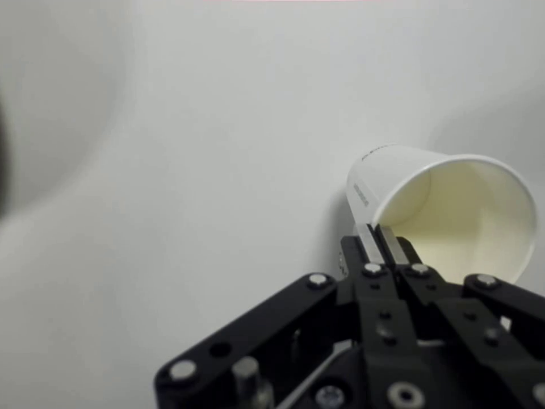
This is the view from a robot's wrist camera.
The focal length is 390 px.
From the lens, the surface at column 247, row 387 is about 3 inches away.
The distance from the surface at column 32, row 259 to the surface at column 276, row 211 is 8 inches.
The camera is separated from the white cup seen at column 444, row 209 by 9 inches.
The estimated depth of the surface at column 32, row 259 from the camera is 13 inches.
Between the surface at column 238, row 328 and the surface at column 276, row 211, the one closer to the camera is the surface at column 238, row 328.
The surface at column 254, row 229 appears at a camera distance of 12 inches.
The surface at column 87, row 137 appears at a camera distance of 12 inches.
